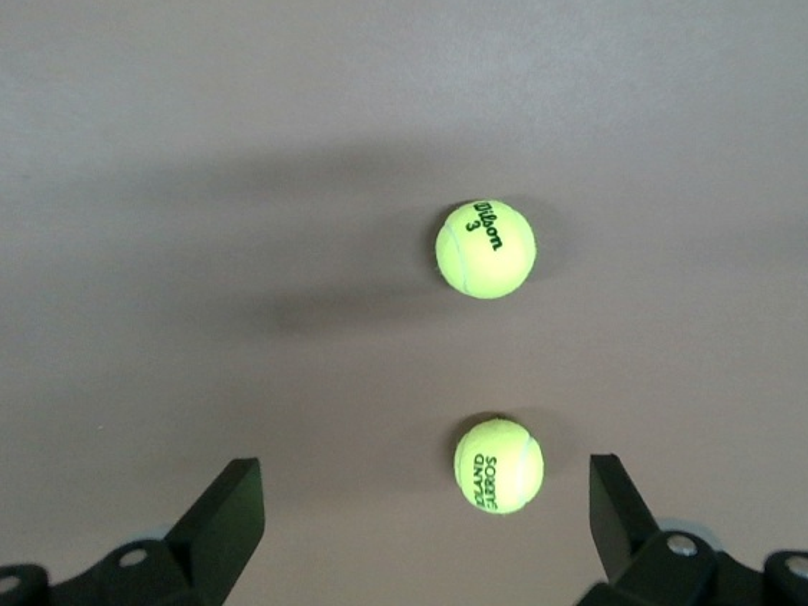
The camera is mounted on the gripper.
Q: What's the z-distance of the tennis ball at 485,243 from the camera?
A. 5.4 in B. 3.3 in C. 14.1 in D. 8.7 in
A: C. 14.1 in
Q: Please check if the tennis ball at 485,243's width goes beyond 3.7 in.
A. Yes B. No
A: B. No
